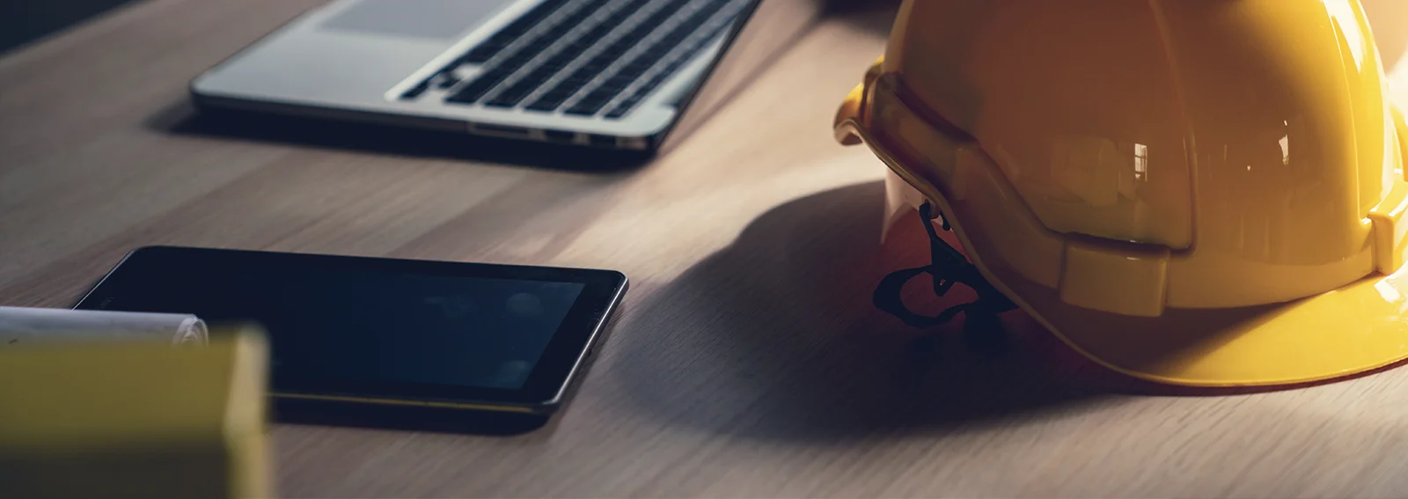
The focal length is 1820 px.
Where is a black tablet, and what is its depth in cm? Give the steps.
Location: (387, 323)
Opposite edges: (91, 289), (595, 344)
Span in the image = sqrt((595 - 91)^2 + (344 - 289)^2) = 507 px
Physical span ≈ 18.5 cm
Depth = focal length * physical span / span in the image = 1820 * 18.5 / 507 = 66.4 cm
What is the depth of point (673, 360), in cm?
65.7
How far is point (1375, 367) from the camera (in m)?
0.624
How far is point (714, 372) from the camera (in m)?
0.647
